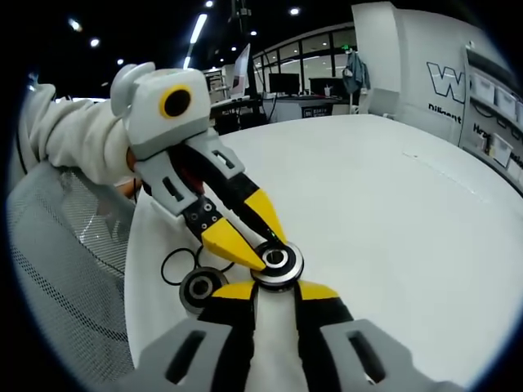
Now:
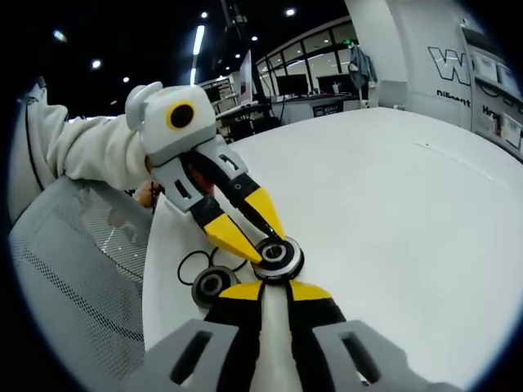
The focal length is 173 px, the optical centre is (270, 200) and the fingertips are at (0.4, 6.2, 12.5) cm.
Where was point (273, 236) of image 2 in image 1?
[274, 240]
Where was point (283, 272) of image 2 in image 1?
[286, 279]
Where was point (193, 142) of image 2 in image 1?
[185, 134]
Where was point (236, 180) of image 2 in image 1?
[233, 180]
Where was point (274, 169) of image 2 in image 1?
[265, 167]
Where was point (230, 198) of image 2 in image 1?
[224, 199]
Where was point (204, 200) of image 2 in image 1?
[199, 202]
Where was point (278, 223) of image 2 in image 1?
[279, 227]
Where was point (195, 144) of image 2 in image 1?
[186, 137]
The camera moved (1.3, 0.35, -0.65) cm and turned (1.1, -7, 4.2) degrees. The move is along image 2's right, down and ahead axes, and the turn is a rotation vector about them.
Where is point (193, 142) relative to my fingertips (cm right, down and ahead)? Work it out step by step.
Match in image 1: (185, 134)
Lens distortion: too large to triangulate
Estimated depth ≈ 13.6 cm
Right of the camera ≈ -6.8 cm
Down from the camera ≈ -5.2 cm
From the fingertips = (right, down, depth) - fingertips = (-6.8, -5.2, 13.6) - (0.4, 6.2, 12.5) = (-7.2, -11.4, 1.1) cm
If I closed now, would that point be between the fingertips? no
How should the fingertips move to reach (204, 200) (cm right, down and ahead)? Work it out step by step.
Match in image 1: (199, 202)
Lens distortion: too large to triangulate
Estimated depth ≈ 13.6 cm
Right of the camera ≈ -5.4 cm
Down from the camera ≈ 0.0 cm
From the fingertips = (right, down, depth) - fingertips = (-5.4, 0.0, 13.6) - (0.4, 6.2, 12.5) = (-5.8, -6.2, 1.1) cm
If I closed now, would that point be between the fingertips? no
